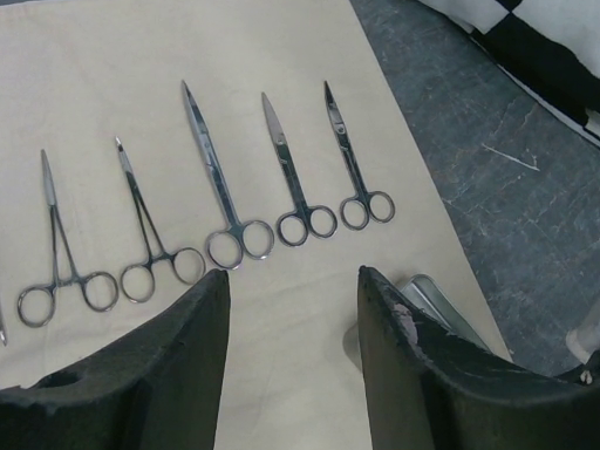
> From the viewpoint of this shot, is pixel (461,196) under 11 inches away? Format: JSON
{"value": false}
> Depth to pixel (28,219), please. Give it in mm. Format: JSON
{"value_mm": 354}
